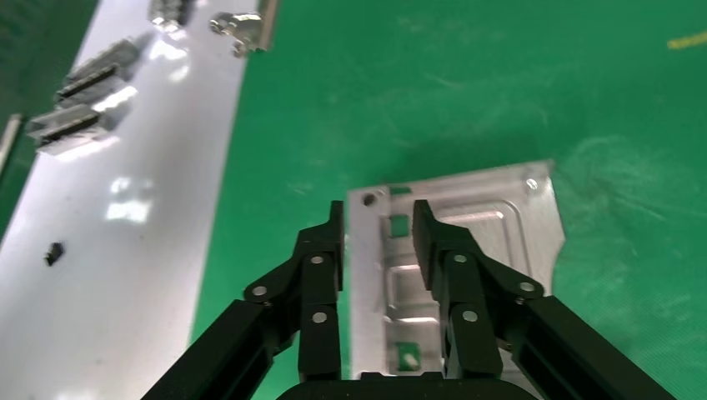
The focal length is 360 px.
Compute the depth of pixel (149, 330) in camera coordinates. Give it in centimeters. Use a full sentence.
Seen from the camera, pixel (149, 330) lies at a depth of 36.2 centimetres.
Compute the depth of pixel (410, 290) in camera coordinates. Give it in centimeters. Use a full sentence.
Seen from the camera, pixel (410, 290) lies at a depth of 19.0 centimetres.
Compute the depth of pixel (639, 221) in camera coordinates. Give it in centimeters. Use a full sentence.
Seen from the camera, pixel (639, 221) lies at a depth of 16.9 centimetres.
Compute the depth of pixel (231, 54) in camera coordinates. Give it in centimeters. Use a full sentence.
Seen from the camera, pixel (231, 54) lies at a depth of 47.6 centimetres.
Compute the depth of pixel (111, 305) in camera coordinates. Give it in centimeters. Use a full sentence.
Seen from the camera, pixel (111, 305) lies at a depth of 39.1 centimetres.
